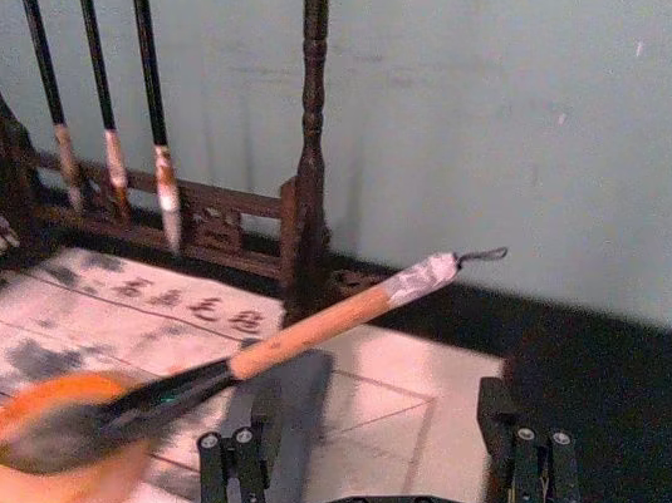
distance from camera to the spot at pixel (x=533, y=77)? 34.4 centimeters from the camera.
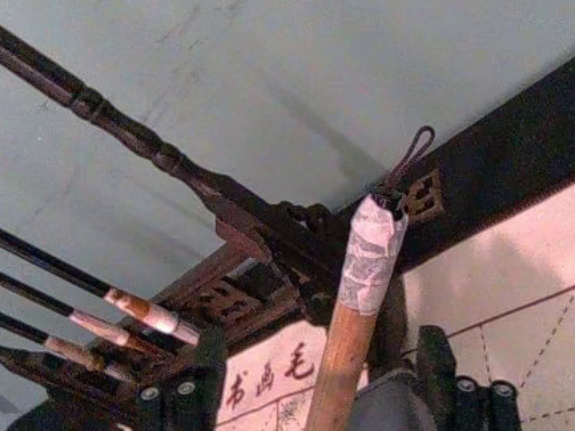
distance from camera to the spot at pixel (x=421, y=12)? 29.9 centimeters from the camera.
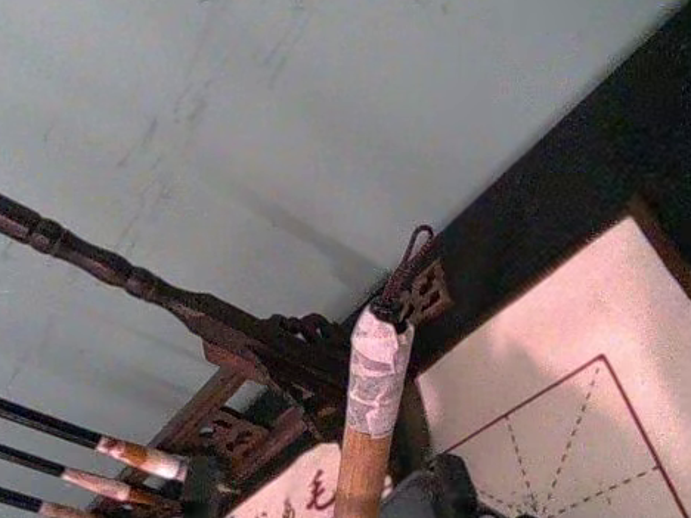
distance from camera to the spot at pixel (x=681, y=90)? 28.0 centimeters from the camera.
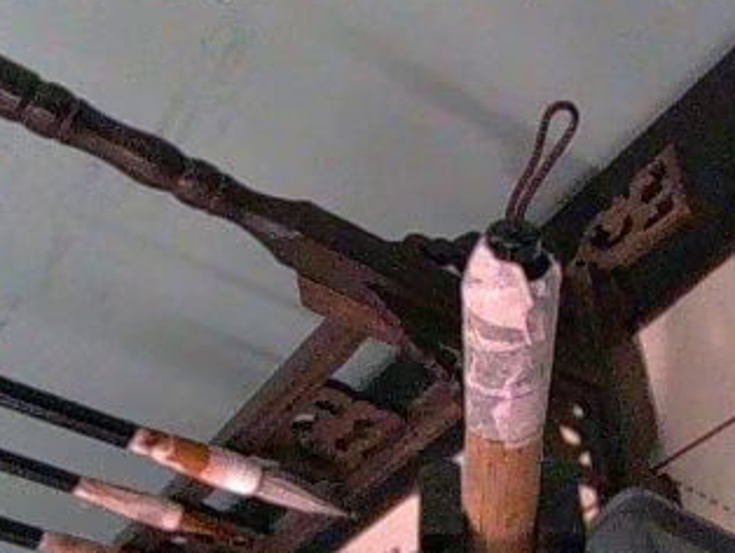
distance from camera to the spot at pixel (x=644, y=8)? 33.6 centimeters from the camera.
